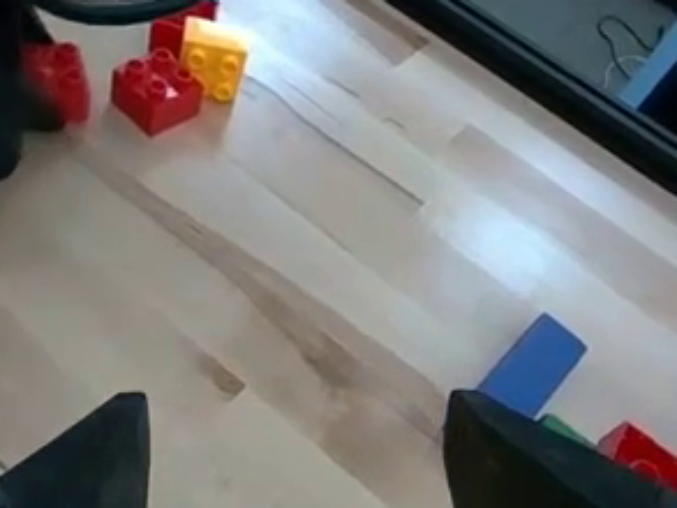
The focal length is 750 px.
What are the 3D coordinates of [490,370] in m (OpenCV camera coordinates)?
(0.065, 0.051, 0.336)

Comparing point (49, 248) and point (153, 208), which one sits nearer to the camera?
point (49, 248)

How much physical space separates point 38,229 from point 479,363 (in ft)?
0.651

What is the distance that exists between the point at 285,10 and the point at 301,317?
21.7cm

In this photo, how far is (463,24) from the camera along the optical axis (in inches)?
18.64

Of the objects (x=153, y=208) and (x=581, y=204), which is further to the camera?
(x=581, y=204)

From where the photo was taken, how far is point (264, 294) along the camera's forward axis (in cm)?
32.3

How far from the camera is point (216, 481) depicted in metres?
0.265

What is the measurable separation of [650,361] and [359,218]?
15.1cm

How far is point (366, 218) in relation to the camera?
0.369m

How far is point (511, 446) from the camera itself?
8.9 centimetres

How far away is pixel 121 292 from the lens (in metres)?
0.301

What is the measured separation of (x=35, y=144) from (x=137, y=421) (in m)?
0.278

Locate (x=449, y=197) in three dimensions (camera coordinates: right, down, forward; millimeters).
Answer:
(55, -28, 395)

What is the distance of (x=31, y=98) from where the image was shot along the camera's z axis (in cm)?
32.9

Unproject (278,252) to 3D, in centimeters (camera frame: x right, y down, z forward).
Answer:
(-2.8, 0.0, 33.9)

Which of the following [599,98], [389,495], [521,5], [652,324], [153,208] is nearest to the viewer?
[389,495]

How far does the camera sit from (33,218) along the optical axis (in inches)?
12.17

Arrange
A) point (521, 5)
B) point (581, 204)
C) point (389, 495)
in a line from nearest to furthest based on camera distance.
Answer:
point (389, 495)
point (581, 204)
point (521, 5)

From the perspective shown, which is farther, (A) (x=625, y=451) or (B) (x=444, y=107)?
(B) (x=444, y=107)

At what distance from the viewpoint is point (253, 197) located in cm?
35.5

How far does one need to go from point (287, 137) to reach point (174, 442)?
0.178m

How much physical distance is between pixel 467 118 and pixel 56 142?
0.227m
